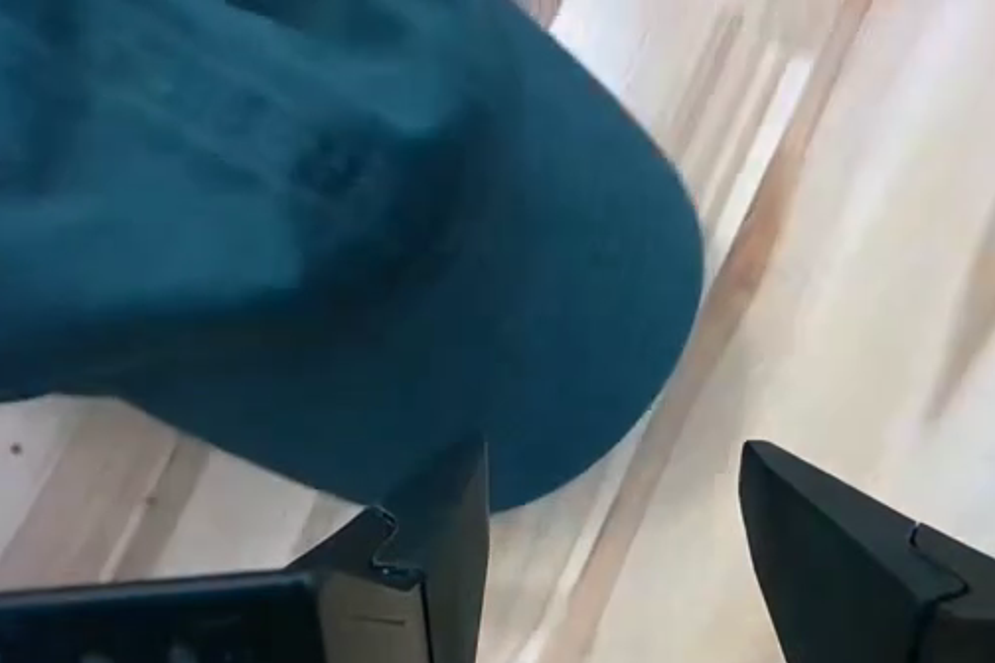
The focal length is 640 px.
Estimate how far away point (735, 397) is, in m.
0.249
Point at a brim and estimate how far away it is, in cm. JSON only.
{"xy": [524, 352], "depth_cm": 20.0}
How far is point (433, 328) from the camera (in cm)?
18.6
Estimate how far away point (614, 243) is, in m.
0.208
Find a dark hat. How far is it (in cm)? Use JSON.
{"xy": [326, 223], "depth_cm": 15.2}
